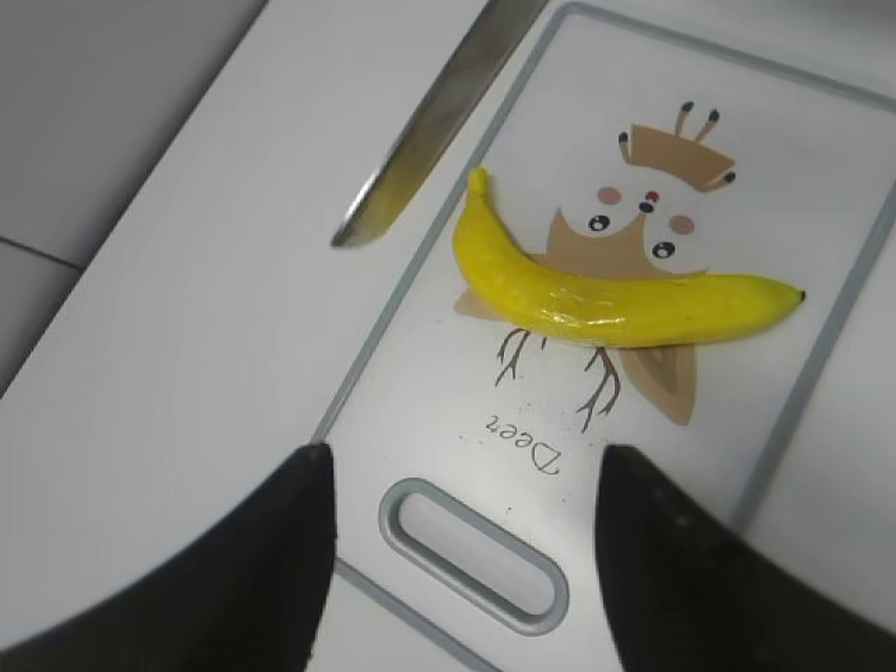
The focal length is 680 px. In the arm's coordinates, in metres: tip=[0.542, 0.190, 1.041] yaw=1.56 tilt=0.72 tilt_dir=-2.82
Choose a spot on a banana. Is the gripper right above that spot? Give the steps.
Banana: pixel (580, 308)
Spot straight below the gripper: (594, 529)
Offset right in the image ≈ 0.003 m
Offset up in the image ≈ 0.106 m
Image right, in the arm's axes = (cos(yaw), sin(yaw)) = (cos(1.56), sin(1.56)) = (0.011, 1.000)
Image up, in the arm's axes = (-sin(yaw), cos(yaw)) = (-1.000, 0.011)
Move = offset right × image right + offset up × image up = 0.003 × (0.011, 1.000) + 0.106 × (-1.000, 0.011) = (-0.106, 0.004) m
Target = tip + move = (0.542, 0.190) + (-0.106, 0.004) = (0.436, 0.194) m
Length of the move = √((-0.106)² + 0.004²) = 0.106 m
Lined up (within 0.02 m)? 0.106 ≥ 0.02, so no
